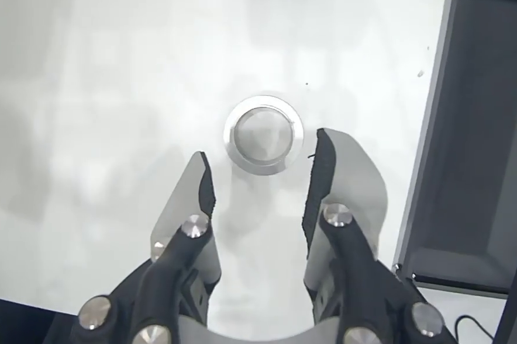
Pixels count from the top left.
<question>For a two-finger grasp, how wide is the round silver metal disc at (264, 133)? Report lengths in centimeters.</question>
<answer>Probably around 5 cm.</answer>
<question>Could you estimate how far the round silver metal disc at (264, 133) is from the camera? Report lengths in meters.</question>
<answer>I'd say 0.18 m.</answer>
